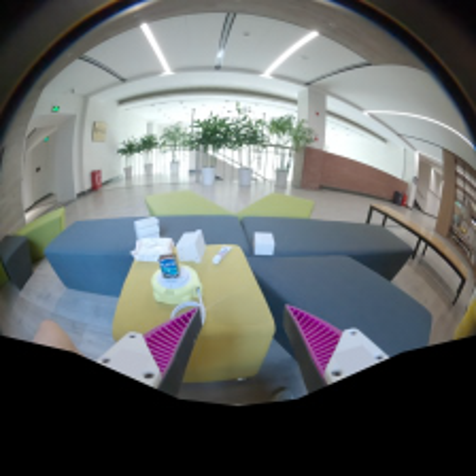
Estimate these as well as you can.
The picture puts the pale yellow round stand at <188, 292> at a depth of 455 mm.
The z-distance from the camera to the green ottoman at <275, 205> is 1528 mm.
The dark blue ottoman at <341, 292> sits 565 mm from the camera.
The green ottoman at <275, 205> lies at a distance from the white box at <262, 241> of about 828 mm.
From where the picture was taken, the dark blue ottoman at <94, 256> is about 713 mm away.
